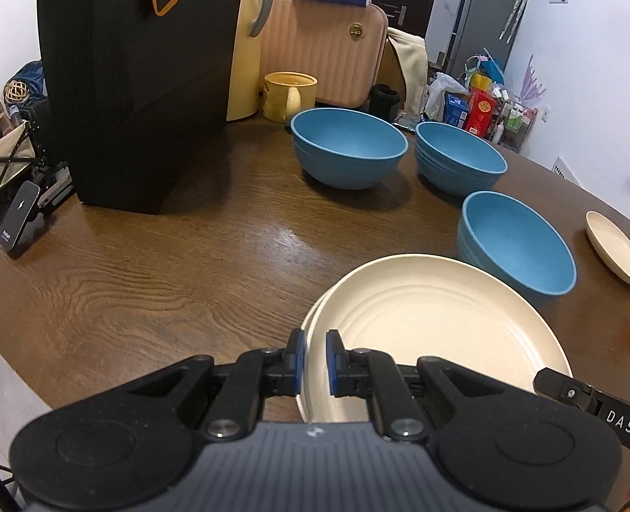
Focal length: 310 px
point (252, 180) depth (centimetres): 40.1
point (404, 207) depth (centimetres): 40.0
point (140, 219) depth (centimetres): 32.7
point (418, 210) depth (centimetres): 40.0
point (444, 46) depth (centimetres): 365.3
